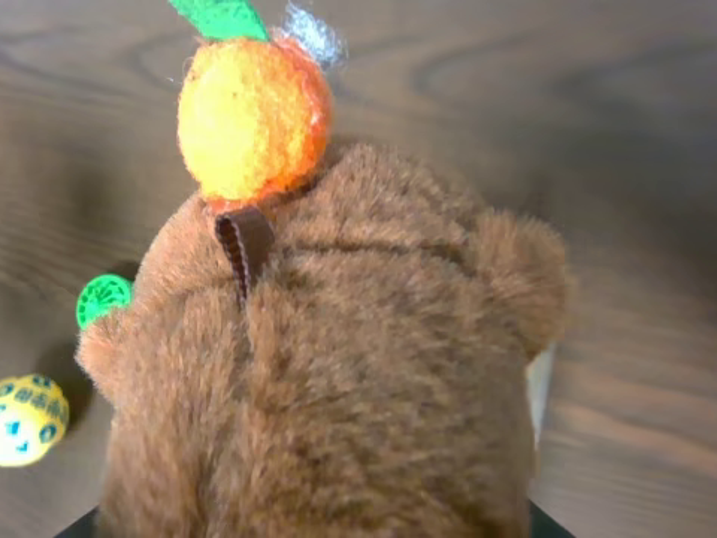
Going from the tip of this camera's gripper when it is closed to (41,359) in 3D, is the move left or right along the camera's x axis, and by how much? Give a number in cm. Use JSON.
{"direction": "left", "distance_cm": 26.7}

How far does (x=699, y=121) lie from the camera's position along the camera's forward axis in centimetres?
33.7

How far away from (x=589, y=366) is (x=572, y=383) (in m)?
0.015

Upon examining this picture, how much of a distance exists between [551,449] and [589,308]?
0.301 ft

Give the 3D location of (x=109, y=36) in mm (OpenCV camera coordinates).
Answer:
(-253, -236, 470)

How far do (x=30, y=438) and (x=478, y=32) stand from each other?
45.3 cm

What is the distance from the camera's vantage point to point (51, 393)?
34.9 cm

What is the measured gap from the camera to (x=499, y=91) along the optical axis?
14.60 inches

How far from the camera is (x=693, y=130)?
33.6 centimetres

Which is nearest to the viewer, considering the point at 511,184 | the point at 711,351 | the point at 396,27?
the point at 711,351

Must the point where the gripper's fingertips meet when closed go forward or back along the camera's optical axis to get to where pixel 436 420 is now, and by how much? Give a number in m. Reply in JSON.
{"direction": "back", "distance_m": 0.021}

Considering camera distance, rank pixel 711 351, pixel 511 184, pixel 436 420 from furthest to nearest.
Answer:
pixel 511 184 → pixel 711 351 → pixel 436 420

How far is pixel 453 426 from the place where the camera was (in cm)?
7.4

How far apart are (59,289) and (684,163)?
0.495 metres

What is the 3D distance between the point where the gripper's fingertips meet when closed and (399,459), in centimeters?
3.0

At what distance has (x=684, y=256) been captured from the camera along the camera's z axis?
320mm

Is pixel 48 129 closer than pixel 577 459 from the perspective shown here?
No

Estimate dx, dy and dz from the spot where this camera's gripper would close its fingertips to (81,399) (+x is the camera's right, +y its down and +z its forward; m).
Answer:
(-0.220, 0.073, 0.286)

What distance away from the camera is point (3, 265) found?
1.411 feet

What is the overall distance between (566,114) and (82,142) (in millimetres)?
423

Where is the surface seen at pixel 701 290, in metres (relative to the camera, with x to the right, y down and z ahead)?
(0.210, 0.013, 0.313)

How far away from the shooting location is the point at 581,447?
1.001ft

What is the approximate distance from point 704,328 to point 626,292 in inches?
1.80

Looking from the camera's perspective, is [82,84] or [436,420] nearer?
[436,420]

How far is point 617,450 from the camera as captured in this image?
30.1 cm

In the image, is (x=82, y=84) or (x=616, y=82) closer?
(x=616, y=82)

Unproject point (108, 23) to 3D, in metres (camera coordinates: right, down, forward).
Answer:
(-0.257, -0.253, 0.475)
